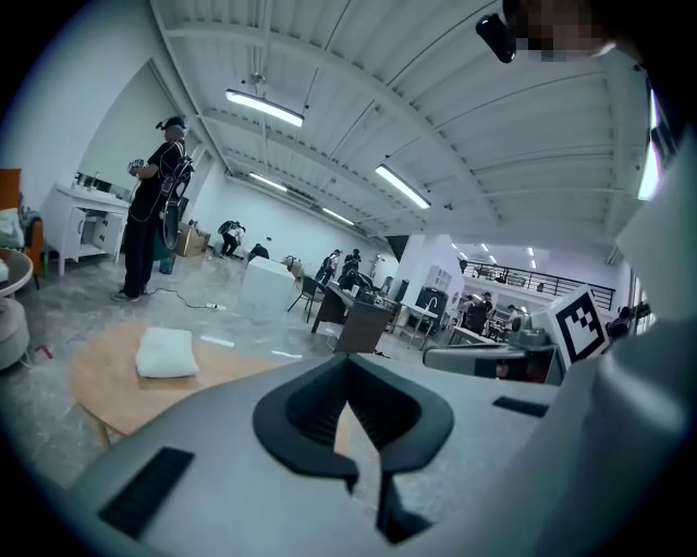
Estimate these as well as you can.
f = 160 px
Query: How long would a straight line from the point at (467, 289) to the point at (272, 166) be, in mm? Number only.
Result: 7064
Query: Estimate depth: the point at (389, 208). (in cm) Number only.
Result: 399.6
